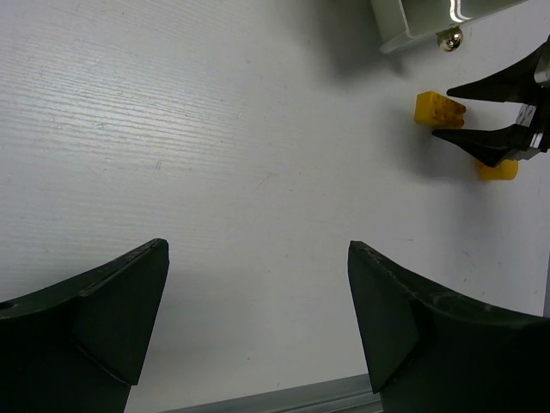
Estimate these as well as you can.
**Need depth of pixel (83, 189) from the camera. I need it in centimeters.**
24.3 centimeters

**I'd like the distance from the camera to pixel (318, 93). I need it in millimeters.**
333 millimeters

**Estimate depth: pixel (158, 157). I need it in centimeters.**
26.6 centimeters

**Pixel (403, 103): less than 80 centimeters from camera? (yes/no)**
Yes

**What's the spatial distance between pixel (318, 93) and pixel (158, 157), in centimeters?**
16.9 centimeters

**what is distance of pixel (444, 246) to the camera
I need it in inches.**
17.1 inches

